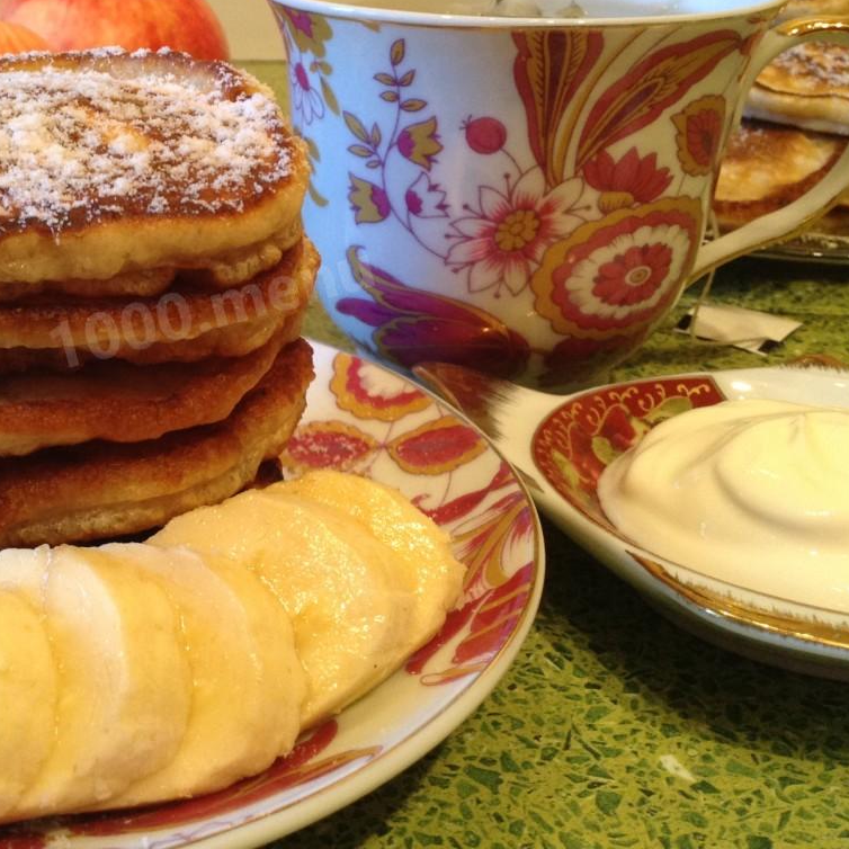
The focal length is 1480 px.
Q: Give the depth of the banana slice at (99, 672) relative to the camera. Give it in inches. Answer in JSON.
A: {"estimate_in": 6.7}
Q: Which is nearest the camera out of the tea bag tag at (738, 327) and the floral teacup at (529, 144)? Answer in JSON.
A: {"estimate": "floral teacup"}
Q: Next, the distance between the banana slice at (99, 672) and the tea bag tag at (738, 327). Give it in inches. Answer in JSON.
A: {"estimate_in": 7.9}
